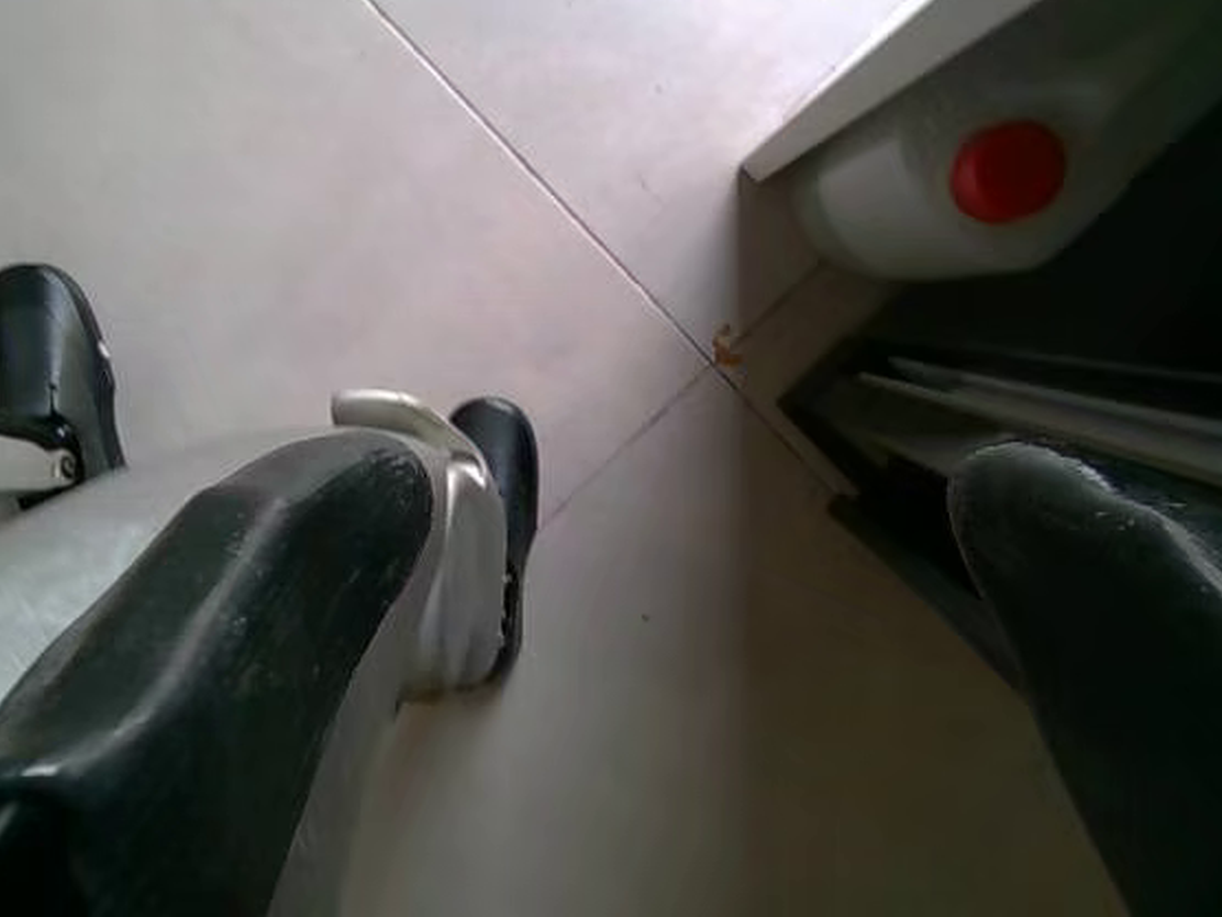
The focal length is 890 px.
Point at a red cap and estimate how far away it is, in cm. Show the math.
Location: (1016, 168)
Endpoints: (950, 172), (1064, 172)
Apparent size = 1064 − 950 = 114 px
True size ≈ 4.7 cm
Depth = focal length × true size ÷ apparent size = 890 × 4.7 ÷ 114 = 36.7 cm
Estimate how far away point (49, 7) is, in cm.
57.4
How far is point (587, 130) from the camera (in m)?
0.605
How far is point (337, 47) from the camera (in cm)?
59.1
